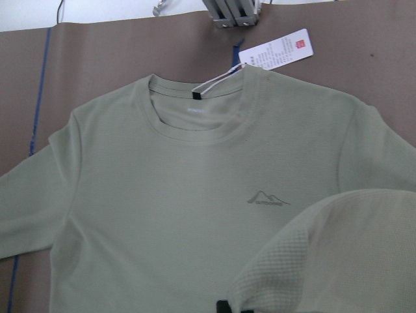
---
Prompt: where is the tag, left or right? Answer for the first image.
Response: Right

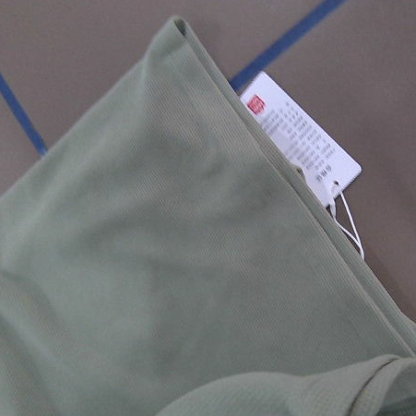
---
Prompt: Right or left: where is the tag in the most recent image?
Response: Right

